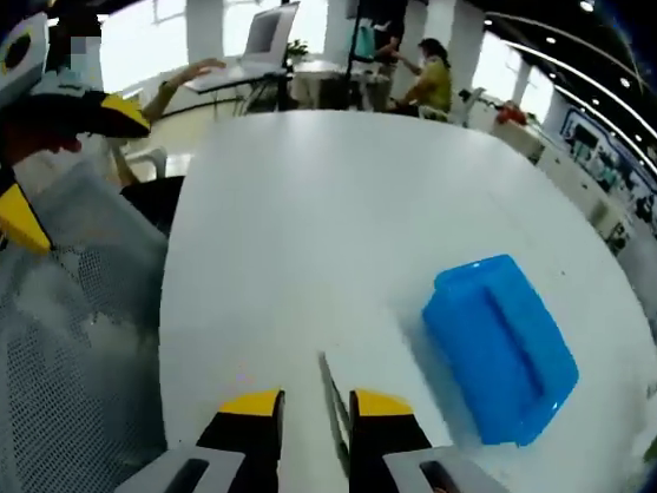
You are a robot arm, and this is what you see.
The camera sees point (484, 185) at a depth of 44.7 cm.
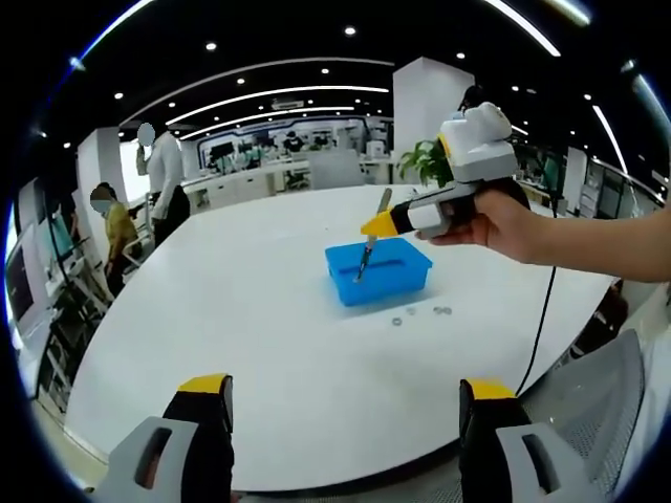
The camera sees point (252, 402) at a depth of 21.5 cm.
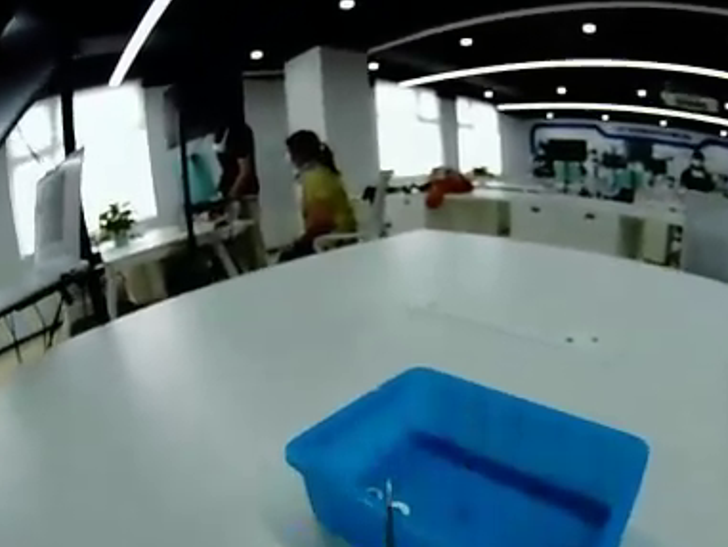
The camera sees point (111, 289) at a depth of 176.4 cm.
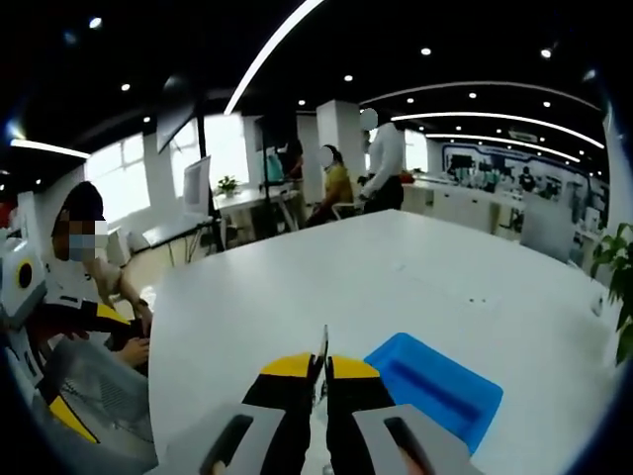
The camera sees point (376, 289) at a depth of 43.1 cm.
